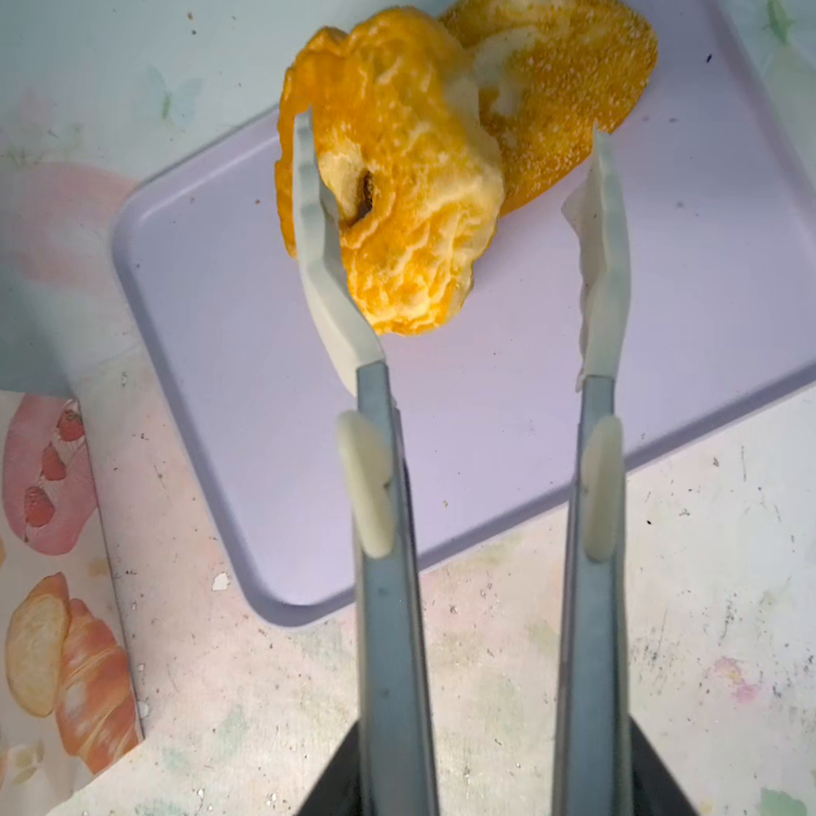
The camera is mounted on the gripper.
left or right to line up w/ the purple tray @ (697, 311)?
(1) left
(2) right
2
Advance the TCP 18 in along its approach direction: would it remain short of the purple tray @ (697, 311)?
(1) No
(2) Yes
1
